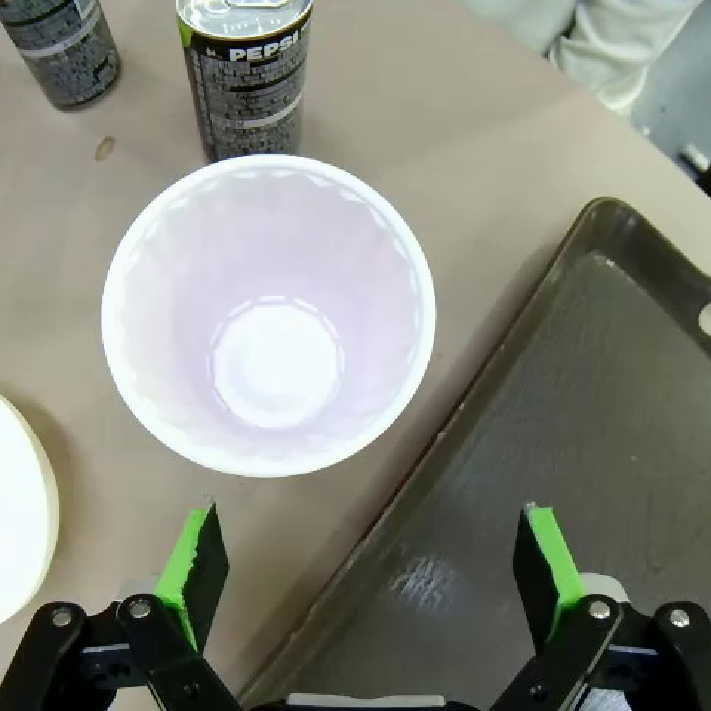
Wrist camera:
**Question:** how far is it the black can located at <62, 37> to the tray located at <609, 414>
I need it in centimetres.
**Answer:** 34.4 cm

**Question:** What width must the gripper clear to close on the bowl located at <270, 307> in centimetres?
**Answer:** 9.8 cm

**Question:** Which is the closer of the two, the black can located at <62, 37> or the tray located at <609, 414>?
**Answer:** the black can

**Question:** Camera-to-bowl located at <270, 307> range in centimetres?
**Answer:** 24.7 cm

